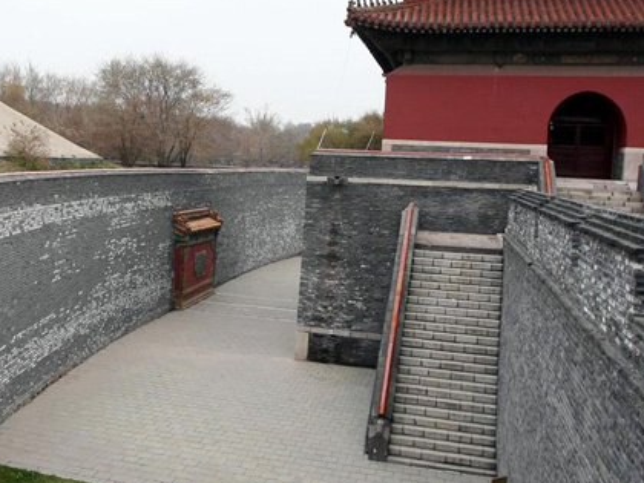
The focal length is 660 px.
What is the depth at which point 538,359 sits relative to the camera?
6.72m

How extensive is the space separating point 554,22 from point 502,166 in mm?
2826

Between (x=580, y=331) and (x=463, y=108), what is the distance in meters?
9.70

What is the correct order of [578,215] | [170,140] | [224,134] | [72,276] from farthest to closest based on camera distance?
[224,134]
[170,140]
[72,276]
[578,215]

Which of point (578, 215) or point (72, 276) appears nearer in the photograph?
point (578, 215)

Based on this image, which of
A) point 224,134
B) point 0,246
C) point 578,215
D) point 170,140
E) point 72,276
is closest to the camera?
point 578,215

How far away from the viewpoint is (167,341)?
48.3 feet

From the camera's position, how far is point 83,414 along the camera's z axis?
10.5 meters

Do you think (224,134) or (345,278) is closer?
(345,278)

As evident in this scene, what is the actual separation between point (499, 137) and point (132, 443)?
9265mm

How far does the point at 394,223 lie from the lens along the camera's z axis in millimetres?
13492

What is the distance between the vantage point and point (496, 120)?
13.9 metres

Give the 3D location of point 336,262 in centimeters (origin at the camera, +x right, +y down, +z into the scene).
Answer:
(25, 42, 1363)

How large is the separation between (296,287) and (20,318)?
1206cm

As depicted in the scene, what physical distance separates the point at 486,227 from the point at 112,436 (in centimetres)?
802

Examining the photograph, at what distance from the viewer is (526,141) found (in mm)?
13895

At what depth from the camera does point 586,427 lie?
14.8ft

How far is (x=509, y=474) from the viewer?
8240 millimetres

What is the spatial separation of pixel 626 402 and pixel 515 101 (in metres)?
10.9

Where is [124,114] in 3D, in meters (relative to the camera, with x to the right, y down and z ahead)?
(-8.30, -5.35, 26.60)

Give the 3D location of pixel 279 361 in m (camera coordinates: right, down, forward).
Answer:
(-0.92, 2.46, 13.82)

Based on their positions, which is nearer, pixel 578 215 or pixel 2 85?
pixel 578 215

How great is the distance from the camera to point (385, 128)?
47.0ft
